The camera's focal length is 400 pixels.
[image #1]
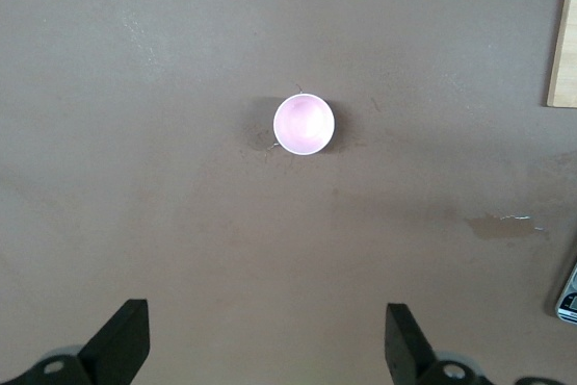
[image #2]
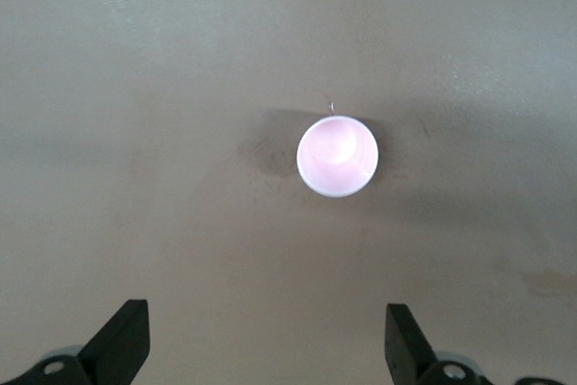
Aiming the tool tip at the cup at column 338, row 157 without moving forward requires 6cm to the right and 6cm up.
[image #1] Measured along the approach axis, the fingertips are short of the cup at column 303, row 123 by 40cm.
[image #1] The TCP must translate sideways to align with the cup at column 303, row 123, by 2cm to the right.
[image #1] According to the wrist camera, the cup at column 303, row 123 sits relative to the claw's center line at 10cm up.
